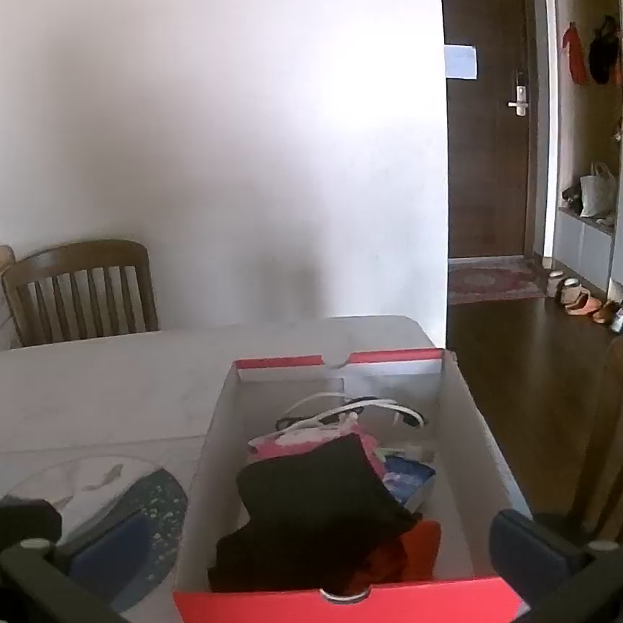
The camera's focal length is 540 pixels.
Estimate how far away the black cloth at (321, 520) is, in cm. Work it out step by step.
Physical size ≈ 12.7 cm
Endpoints: (216, 551), (394, 499)
Size in pixels = √((394 - 216)² + (551 - 499)²) = 185 px
Depth = focal length × physical size / size in pixels = 540 × 12.7 / 185 = 37.1 cm
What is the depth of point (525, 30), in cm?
251.7
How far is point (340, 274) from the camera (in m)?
1.530
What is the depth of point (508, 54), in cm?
259.7
